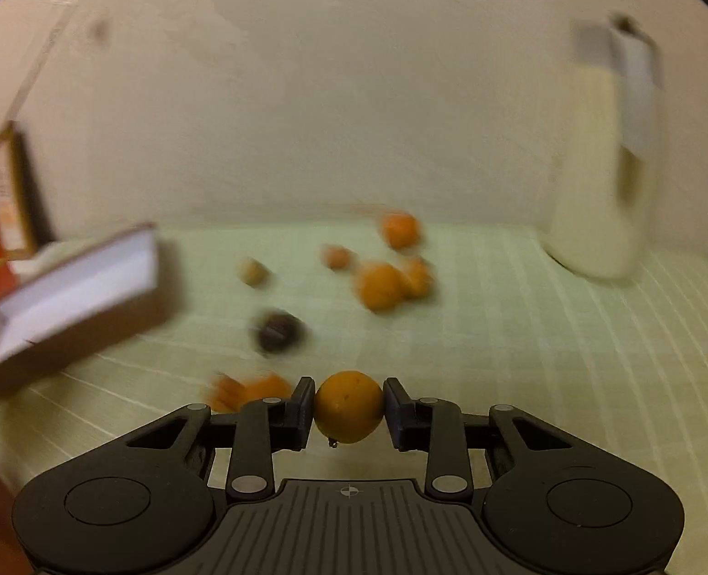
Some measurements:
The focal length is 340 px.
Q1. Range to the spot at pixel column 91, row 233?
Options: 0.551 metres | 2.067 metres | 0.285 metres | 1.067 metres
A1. 0.551 metres

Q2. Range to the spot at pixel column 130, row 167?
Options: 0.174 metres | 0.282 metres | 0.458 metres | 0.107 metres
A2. 0.458 metres

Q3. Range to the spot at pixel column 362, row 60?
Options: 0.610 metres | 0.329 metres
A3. 0.329 metres

